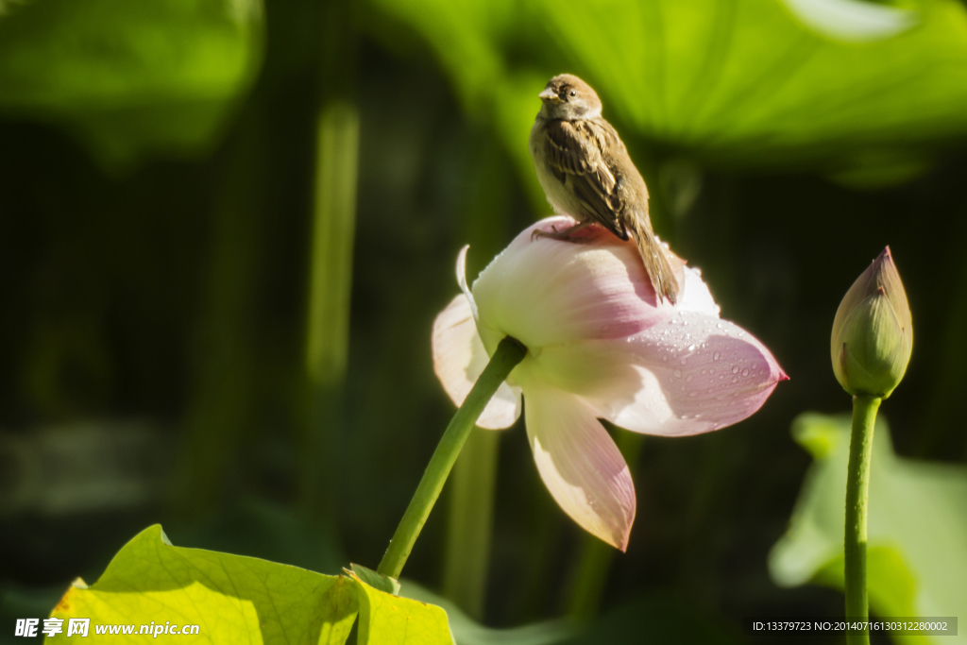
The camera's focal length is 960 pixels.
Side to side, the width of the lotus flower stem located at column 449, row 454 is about 1cm.
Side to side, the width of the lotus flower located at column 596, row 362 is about 16cm.
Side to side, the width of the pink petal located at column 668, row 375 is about 6cm.
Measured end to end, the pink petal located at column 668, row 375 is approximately 13cm.
